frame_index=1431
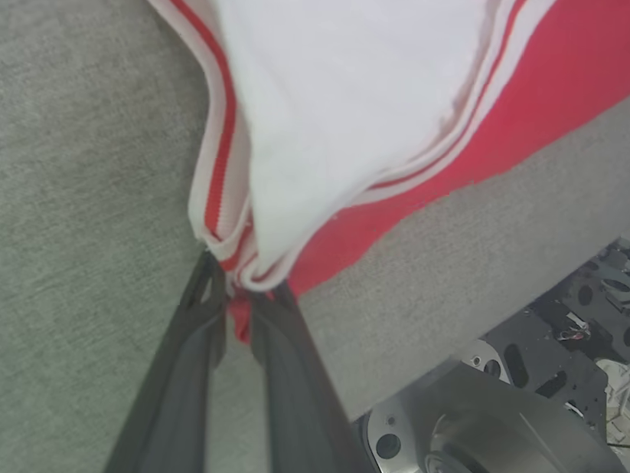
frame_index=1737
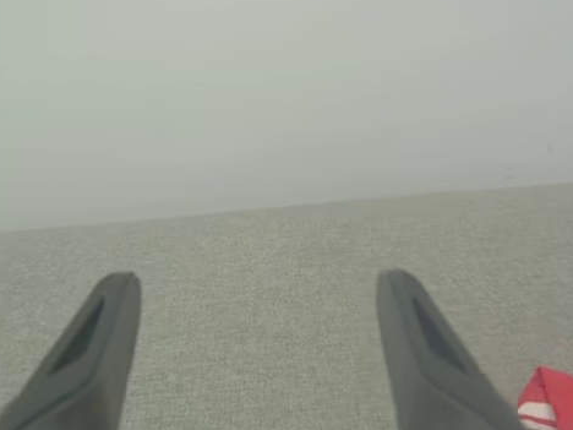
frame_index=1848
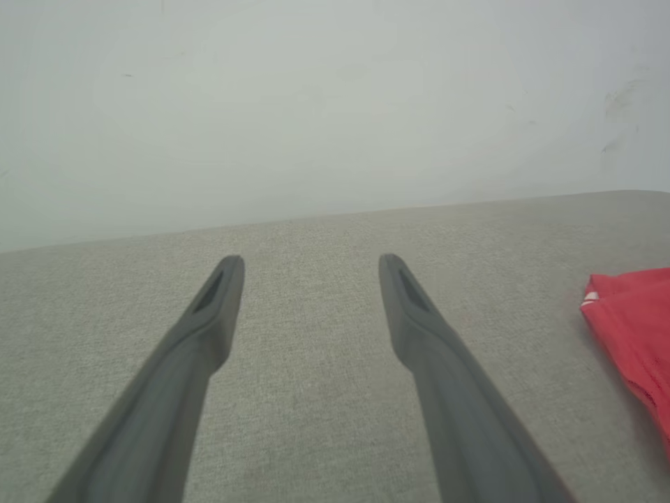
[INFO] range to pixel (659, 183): 749 millimeters
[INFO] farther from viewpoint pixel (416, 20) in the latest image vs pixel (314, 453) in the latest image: Pixel (416, 20) in the latest image
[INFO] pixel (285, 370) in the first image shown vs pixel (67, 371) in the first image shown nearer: Pixel (285, 370) in the first image shown
